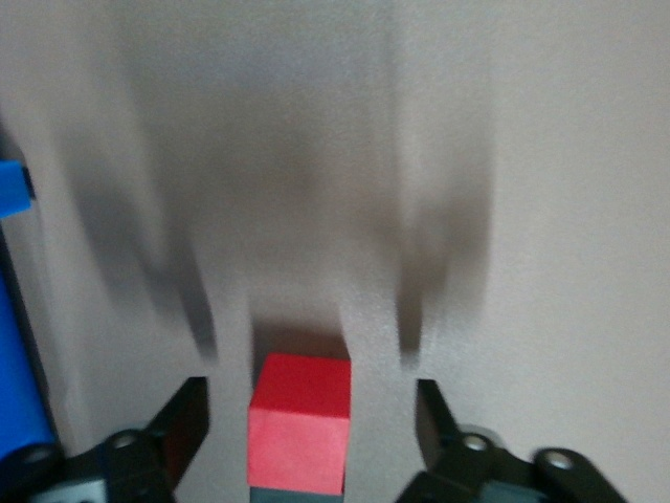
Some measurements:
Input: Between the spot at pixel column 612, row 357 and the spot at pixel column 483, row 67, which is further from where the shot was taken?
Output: Probably the spot at pixel column 612, row 357.
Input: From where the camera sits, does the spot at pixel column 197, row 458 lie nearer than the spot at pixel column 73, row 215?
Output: No.
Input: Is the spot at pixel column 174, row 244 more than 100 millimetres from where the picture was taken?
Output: Yes.
